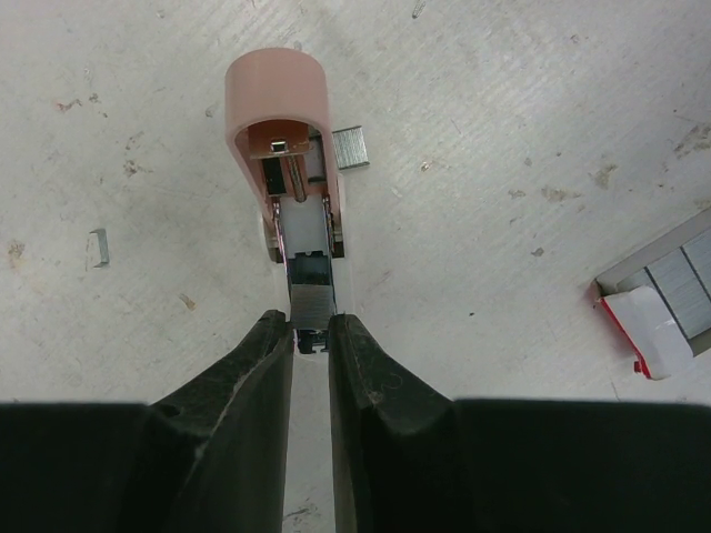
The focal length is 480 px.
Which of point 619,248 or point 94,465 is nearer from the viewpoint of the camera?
point 94,465

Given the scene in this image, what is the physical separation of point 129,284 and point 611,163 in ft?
0.570

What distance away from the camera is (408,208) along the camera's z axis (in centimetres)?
16.9

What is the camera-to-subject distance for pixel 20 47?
15.0 cm

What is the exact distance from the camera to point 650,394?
7.50 inches

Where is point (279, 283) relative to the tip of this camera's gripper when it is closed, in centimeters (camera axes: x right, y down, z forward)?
(-1.3, -1.2, 2.5)

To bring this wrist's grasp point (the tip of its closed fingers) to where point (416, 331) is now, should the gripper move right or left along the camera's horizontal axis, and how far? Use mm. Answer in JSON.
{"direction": "right", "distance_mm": 37}

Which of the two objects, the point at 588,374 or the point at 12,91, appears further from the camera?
the point at 588,374

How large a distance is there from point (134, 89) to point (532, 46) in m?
0.130

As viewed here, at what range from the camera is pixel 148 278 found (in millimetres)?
171

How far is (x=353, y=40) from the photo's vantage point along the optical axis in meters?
0.154

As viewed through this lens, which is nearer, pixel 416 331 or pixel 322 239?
pixel 322 239

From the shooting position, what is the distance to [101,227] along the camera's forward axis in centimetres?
16.6

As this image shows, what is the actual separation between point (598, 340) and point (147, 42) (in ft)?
0.620

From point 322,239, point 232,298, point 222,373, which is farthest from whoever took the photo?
point 232,298

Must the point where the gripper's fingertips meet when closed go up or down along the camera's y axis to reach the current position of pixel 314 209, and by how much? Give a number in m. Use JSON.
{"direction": "up", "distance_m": 0.035}

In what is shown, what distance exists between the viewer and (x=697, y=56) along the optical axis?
0.524 ft

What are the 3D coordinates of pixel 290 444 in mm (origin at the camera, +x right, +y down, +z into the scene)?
(-26, 71, 191)

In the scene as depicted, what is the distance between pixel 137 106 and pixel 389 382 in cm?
12.8

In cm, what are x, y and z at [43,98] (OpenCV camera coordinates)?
(-10.5, -5.7, 15.4)

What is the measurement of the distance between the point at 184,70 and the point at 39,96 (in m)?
0.051

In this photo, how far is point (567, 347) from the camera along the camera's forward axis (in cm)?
18.4

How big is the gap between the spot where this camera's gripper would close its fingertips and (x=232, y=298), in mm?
41

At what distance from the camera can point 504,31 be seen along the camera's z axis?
0.155 metres

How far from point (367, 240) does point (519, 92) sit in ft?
0.227

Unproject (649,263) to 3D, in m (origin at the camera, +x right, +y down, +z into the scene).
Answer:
(0.098, -0.001, 0.168)

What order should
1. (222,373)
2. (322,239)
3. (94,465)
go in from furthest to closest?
(322,239) → (222,373) → (94,465)
